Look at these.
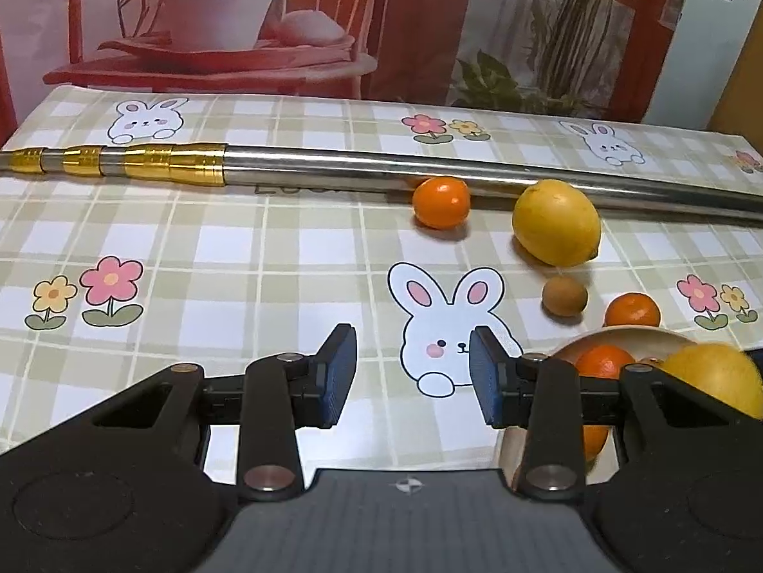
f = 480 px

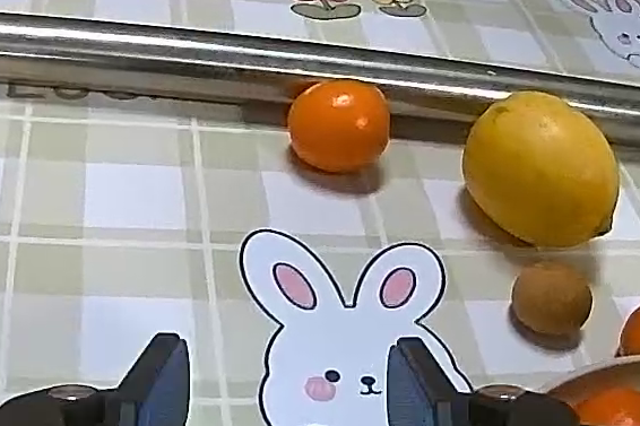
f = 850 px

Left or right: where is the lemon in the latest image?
Right.
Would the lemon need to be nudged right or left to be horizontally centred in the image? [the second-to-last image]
Left.
